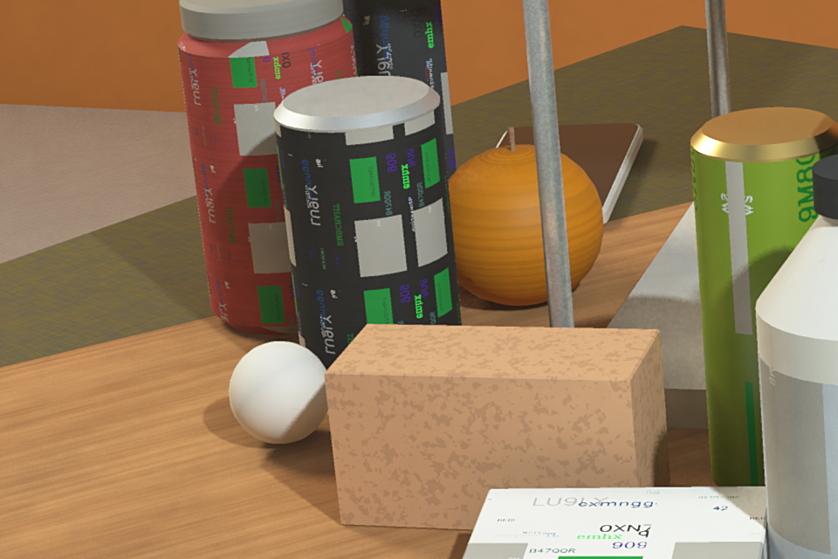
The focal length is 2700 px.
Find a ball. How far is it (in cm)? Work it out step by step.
Pixel: (278, 392)
Edges: (275, 341), (280, 443)
Size in pixels = sqrt((280 - 275)^2 + (443 - 341)^2) = 102 px
Physical size: about 3.9 cm
Depth = focal length * physical size / size in pixels = 2700 * 3.9 / 102 = 103.2 cm
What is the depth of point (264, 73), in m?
1.126
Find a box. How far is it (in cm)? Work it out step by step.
Pixel: (491, 417)
Edges: (330, 425), (666, 431)
Size in pixels = sqrt((666 - 330)^2 + (431 - 425)^2) = 336 px
Physical size: about 12.0 cm
Depth = focal length * physical size / size in pixels = 2700 * 12.0 / 336 = 96.4 cm
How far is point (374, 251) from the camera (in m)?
1.052
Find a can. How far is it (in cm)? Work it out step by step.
Pixel: (366, 209)
Edges: (287, 229), (450, 210)
Size in pixels = sqrt((450 - 287)^2 + (229 - 210)^2) = 164 px
Physical size: about 6.5 cm
Depth = focal length * physical size / size in pixels = 2700 * 6.5 / 164 = 107.0 cm
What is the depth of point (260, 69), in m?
1.126
